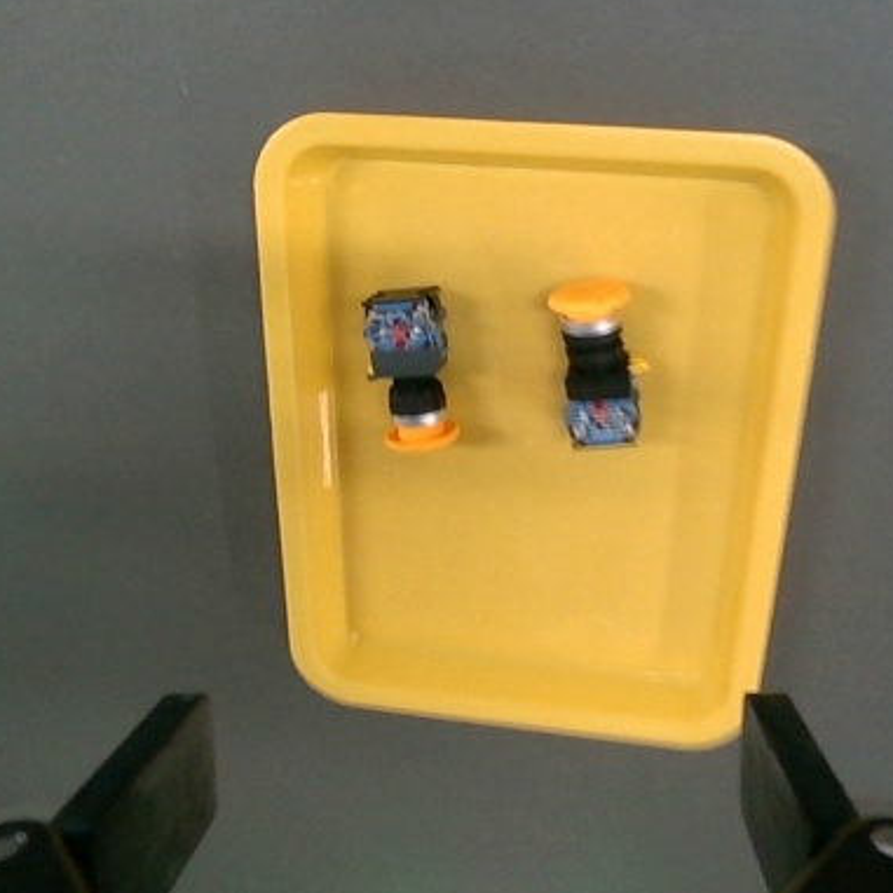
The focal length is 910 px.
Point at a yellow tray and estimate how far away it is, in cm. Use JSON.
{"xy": [505, 577], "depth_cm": 52.2}
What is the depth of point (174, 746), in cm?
13.5
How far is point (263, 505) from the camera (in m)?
0.531
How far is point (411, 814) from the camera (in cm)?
60.3
